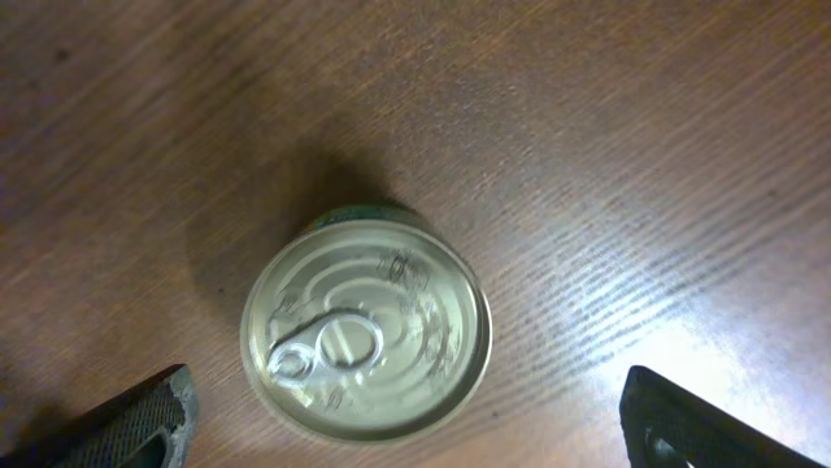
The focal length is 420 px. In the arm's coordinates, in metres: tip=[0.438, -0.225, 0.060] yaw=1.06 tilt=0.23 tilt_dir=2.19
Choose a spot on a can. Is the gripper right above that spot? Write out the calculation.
Can: at (365, 329)
Where the gripper would land: (400, 321)
Error right in the picture ≈ -0.010 m
Error up in the picture ≈ -0.002 m
Picture right, in the arm's axes = (cos(yaw), sin(yaw)) = (cos(1.06), sin(1.06)) = (0.489, 0.872)
Picture up, in the arm's axes = (-sin(yaw), cos(yaw)) = (-0.872, 0.489)
Move = error right * picture right + error up * picture up = -0.010 * (0.489, 0.872) + (-0.002) * (-0.872, 0.489) = (-0.003, -0.010) m
Goal = tip + move = (0.438, -0.225) + (-0.003, -0.010) = (0.435, -0.235) m
Length of the move = sqrt((-0.003)^2 + (-0.010)^2) = 0.010 m
Lined up (within 0.02 m)? 0.010 < 0.02, so yes
